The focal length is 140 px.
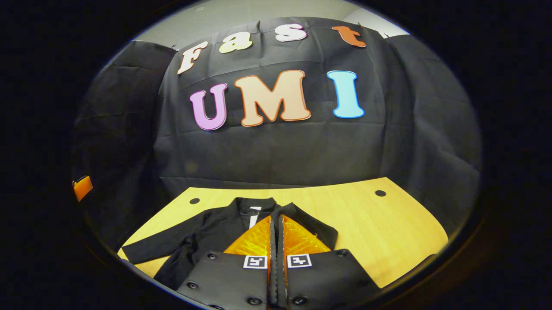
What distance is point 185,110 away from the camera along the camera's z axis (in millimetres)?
761

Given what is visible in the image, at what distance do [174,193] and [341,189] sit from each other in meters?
1.303

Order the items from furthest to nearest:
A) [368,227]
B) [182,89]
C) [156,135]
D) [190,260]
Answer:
1. [156,135]
2. [182,89]
3. [368,227]
4. [190,260]

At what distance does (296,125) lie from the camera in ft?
2.235

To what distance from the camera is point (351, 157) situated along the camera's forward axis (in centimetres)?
66.8

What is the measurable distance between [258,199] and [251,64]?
0.824 metres

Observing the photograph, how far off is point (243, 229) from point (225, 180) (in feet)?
1.740

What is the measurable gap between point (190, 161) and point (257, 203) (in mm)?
664

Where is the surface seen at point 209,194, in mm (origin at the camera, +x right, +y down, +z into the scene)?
(-332, 152, 675)

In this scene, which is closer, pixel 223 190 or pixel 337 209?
pixel 337 209

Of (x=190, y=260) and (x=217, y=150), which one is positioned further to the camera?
(x=217, y=150)

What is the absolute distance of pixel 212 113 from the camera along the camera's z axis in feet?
2.454

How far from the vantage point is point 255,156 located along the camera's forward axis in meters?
0.788

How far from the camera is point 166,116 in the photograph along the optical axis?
0.803 meters

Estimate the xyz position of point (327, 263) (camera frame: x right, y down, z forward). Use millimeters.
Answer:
(31, 62, 59)

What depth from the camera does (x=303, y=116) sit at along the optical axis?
2.156ft

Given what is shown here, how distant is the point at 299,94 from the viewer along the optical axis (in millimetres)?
617
